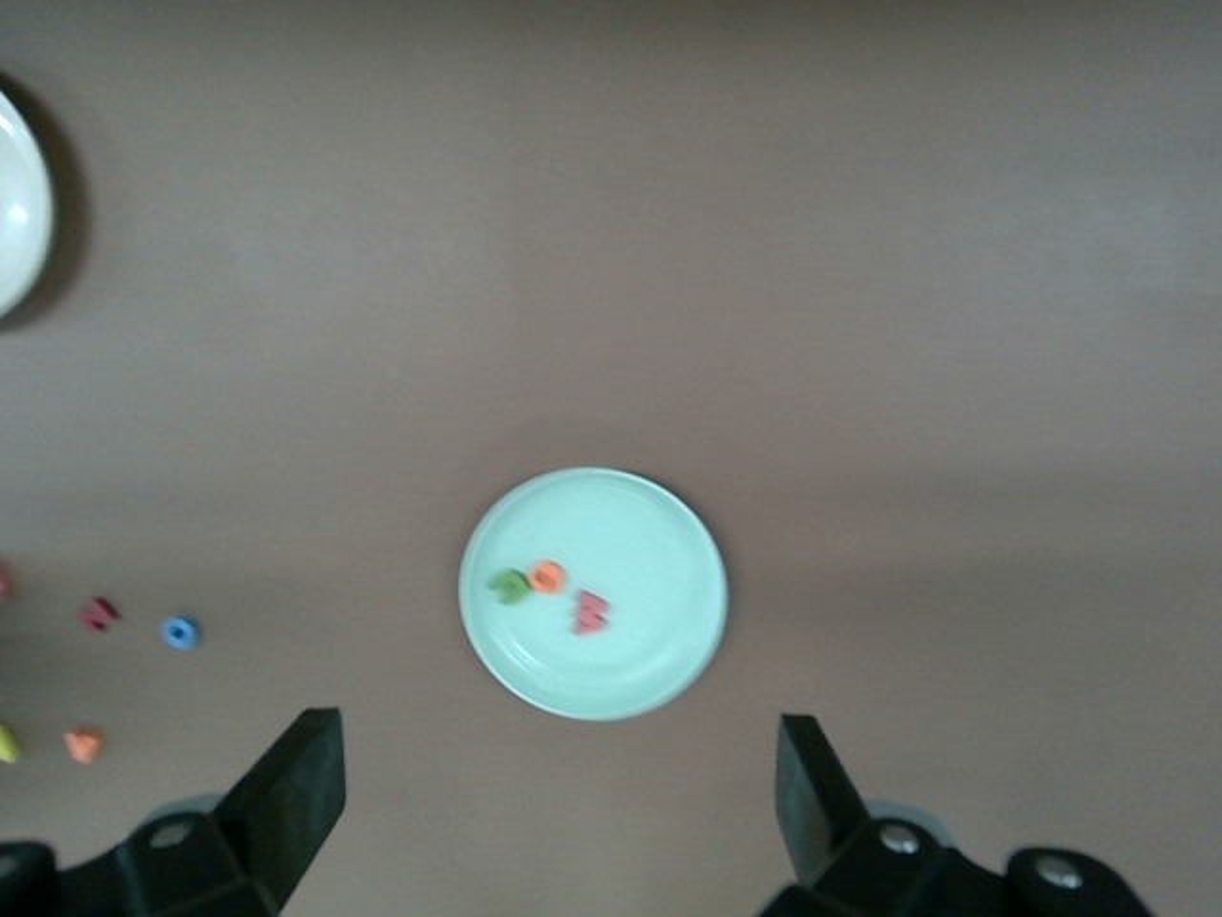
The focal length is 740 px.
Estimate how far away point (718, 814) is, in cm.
61.0
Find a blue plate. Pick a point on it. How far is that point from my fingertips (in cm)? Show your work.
Where the fingertips would meet: at (567, 730), depth ≈ 16.4 cm
Blue plate: at (600, 648), depth ≈ 58.4 cm
Ahead = object depth - fingertip depth = 58.4 - 16.4 = 42.0 cm
Right of the fingertips ≈ -0.1 cm
Down from the fingertips ≈ 8.8 cm
Total distance = √(ahead² + right² + down²) = √(42.0² + (-0.1)² + 8.8²) = 42.9 cm
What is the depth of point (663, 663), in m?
0.578
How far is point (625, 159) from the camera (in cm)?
52.6
